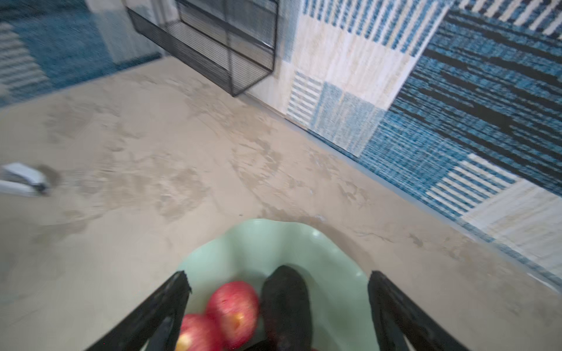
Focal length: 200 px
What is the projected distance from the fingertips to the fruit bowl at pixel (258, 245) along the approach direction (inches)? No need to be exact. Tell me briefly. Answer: 5 in.
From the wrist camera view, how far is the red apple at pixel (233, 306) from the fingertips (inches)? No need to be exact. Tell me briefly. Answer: Looks like 5 in.
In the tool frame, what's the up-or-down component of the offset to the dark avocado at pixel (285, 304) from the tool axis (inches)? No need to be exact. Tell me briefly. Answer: A correction of 4 in down.
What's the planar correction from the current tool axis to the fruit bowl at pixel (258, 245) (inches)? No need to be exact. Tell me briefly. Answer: You'd move 1 in left and 4 in down.
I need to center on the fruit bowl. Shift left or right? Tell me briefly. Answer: Easy: left.
